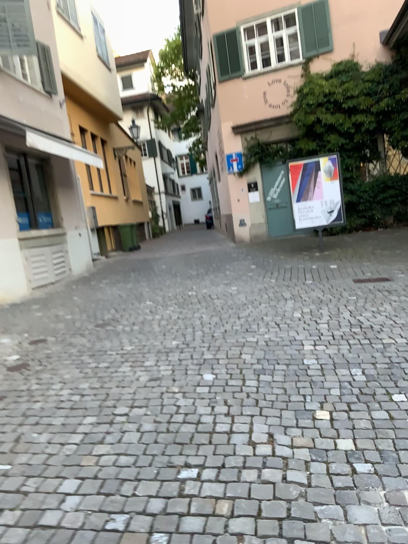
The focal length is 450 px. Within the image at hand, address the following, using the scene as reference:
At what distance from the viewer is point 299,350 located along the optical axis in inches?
151

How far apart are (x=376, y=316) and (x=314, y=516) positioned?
3039 mm

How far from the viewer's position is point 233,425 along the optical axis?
8.78 ft

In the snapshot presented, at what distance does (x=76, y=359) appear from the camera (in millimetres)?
4117

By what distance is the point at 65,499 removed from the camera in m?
2.12

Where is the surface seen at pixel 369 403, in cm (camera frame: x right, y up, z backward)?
(105, -86, -286)

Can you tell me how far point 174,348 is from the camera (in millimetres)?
4137

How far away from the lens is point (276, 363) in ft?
11.8

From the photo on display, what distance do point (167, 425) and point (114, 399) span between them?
0.58 meters

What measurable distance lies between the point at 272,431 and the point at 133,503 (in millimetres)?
898

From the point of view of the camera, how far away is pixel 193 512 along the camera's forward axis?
1926 mm

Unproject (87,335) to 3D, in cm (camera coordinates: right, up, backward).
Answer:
(-121, -73, -476)

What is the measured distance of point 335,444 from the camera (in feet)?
7.96

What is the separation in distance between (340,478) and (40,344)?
3.45m

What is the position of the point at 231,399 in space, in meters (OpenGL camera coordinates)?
(0.19, -0.88, -3.01)

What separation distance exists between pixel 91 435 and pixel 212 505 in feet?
3.29

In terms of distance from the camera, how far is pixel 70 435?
2.70 metres
